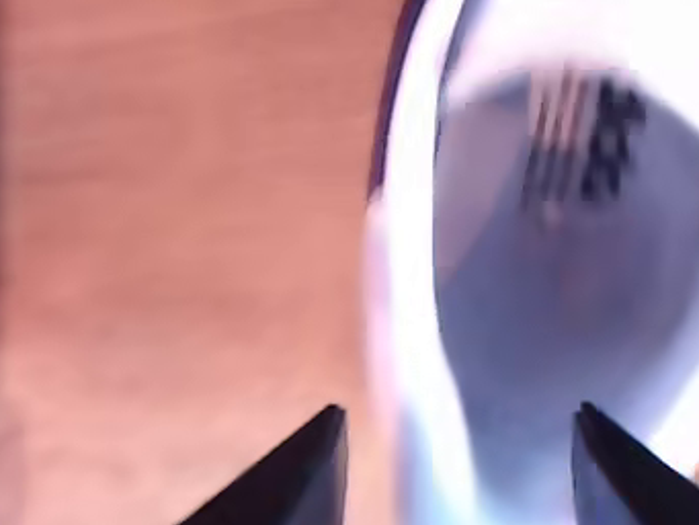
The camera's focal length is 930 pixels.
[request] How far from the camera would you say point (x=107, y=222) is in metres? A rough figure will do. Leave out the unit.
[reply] 0.26
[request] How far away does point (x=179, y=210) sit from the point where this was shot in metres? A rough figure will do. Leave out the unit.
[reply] 0.26
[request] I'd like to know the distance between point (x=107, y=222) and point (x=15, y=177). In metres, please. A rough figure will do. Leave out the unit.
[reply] 0.03
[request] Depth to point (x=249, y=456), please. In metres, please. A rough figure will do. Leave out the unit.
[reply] 0.26
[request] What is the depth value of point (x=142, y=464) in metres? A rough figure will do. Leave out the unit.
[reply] 0.27
